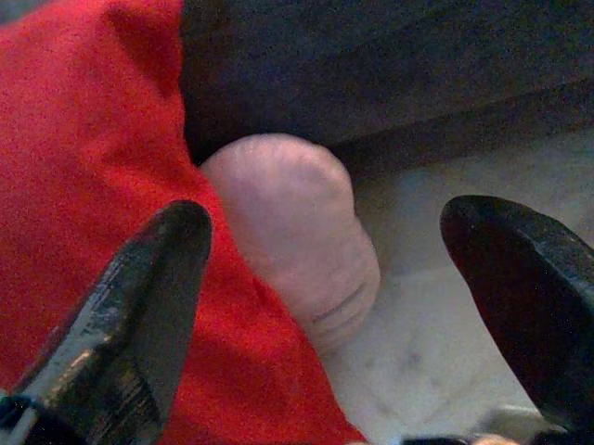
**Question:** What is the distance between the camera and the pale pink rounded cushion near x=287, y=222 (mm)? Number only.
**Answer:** 288

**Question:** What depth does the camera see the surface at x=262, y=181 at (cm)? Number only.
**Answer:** 28

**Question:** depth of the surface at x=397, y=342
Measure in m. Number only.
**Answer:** 0.51

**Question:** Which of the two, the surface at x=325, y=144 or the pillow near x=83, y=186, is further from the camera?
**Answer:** surface at x=325, y=144

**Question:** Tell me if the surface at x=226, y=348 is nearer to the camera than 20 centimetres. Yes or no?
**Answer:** no

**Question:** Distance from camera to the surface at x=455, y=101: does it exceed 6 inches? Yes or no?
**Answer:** yes

